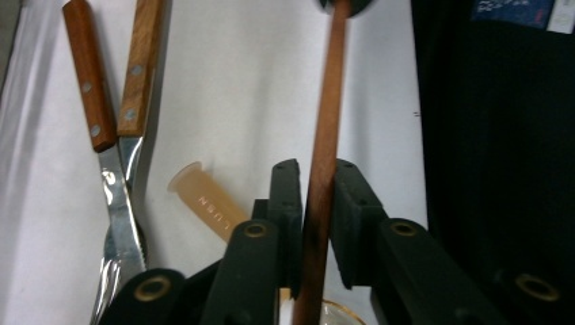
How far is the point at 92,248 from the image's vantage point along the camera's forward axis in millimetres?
153

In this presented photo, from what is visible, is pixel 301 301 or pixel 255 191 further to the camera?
pixel 255 191

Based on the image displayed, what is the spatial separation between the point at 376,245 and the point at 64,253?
0.163 m

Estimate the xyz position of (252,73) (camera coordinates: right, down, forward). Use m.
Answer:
(-0.020, -0.052, 0.170)

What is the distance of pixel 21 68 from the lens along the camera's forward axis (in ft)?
0.584

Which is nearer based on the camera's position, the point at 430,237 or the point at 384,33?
the point at 430,237

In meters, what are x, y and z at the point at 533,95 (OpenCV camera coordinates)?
(0.143, -0.039, 0.170)

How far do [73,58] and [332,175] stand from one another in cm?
16.7

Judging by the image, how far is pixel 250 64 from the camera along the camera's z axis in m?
0.172

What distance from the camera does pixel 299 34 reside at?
0.175 m

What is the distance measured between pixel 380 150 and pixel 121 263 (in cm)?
14.5

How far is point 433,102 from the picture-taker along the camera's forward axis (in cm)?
18.8

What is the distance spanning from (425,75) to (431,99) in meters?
0.018

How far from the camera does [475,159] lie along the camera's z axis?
17.9cm

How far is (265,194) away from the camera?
15.4 centimetres

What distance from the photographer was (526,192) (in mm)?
161
